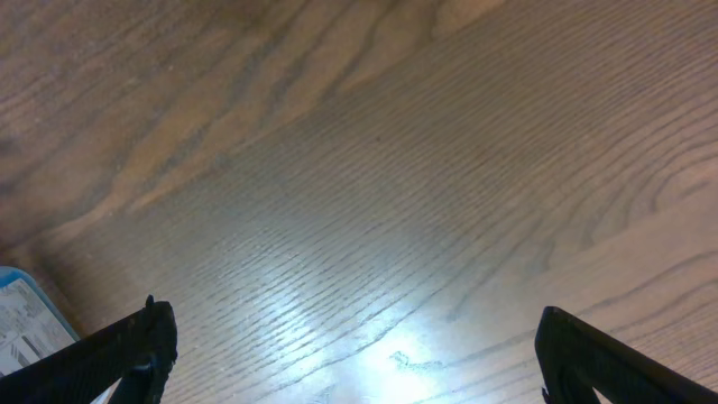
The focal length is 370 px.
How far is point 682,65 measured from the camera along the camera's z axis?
0.232m

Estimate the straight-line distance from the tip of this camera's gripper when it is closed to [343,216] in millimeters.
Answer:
146

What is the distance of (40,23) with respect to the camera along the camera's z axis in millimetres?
203

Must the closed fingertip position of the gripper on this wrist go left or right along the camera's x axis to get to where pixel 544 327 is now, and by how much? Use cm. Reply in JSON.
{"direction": "right", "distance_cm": 4.8}

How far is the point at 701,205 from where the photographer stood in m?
0.254

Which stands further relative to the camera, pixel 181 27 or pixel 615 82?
pixel 615 82

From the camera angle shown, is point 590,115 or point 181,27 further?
point 590,115

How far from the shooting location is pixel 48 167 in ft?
0.721

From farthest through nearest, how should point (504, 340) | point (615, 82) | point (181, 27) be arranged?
1. point (504, 340)
2. point (615, 82)
3. point (181, 27)

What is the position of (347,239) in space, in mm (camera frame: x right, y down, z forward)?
(-6, 26, 241)

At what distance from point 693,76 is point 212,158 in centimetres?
31.3

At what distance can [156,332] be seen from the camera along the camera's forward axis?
8.6 centimetres

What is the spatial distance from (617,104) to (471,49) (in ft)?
0.343

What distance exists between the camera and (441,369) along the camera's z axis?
0.267m

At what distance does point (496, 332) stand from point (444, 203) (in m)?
0.106

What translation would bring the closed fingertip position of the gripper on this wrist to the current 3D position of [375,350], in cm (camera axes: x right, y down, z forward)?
(1.4, 7.3, 16.6)

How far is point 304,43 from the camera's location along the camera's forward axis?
215 millimetres

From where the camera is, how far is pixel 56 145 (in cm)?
21.7

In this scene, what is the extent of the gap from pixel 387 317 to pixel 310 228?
84 mm

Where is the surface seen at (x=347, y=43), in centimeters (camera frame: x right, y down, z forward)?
(-0.5, -9.4, 21.7)

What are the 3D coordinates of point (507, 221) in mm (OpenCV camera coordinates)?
(103, 14, 246)

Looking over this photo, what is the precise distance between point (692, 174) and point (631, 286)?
88 mm

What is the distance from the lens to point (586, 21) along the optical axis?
0.732 feet

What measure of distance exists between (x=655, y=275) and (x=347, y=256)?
0.740ft

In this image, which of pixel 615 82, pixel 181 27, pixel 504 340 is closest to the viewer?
pixel 181 27

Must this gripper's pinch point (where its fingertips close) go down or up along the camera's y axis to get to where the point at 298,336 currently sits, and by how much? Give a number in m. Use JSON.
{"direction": "down", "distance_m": 0.060}
